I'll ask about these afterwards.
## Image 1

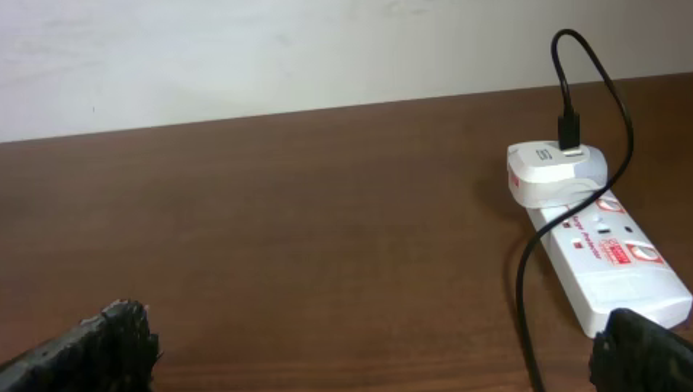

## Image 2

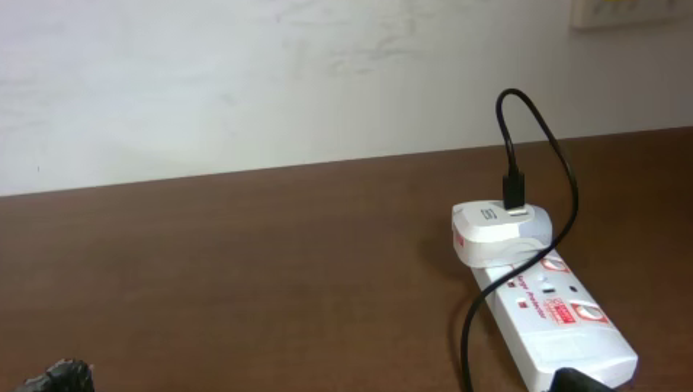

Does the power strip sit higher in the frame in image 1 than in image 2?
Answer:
yes
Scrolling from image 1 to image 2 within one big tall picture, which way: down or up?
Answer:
up
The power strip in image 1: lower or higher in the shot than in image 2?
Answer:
higher
